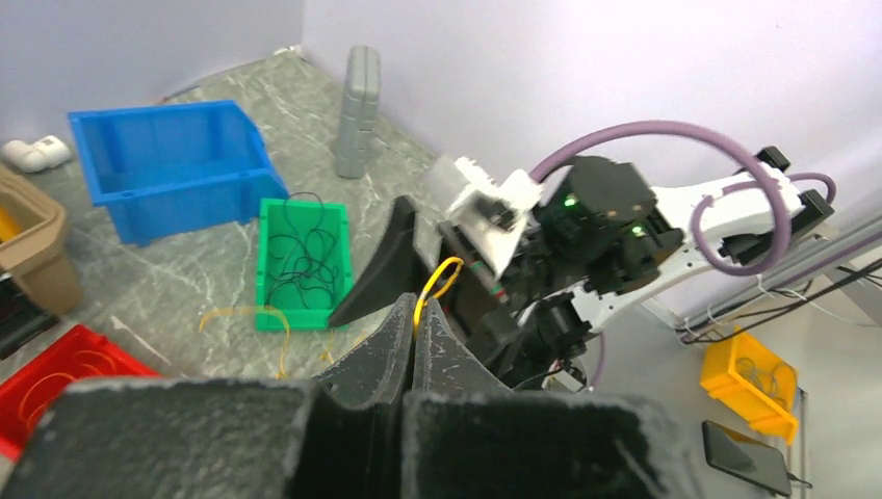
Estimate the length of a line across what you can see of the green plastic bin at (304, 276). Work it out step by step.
Physical span ≈ 18.4 cm
Edge pixels: (300, 328), (309, 202)
Span in pixels = √((309 - 300)² + (328 - 202)²) = 126 px
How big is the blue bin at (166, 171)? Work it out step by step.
Physical span ≈ 25.1 cm
Edge pixels: (87, 184), (263, 143)
Span in pixels = √((263 - 87)² + (184 - 143)²) = 181 px
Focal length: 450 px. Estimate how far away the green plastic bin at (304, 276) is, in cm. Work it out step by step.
Distance = focal length × physical span / span in pixels = 450 × 18.4 / 126 = 65.7 cm
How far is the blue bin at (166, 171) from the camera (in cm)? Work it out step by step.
Distance = focal length × physical span / span in pixels = 450 × 25.1 / 181 = 62.4 cm
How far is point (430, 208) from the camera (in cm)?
84.2
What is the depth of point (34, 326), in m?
0.395
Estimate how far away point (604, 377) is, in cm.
75.9
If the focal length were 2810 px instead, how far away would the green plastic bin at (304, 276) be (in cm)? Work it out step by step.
Distance = focal length × physical span / span in pixels = 2810 × 18.4 / 126 = 410.3 cm
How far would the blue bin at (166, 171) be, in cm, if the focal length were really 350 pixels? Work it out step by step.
Distance = focal length × physical span / span in pixels = 350 × 25.1 / 181 = 48.5 cm
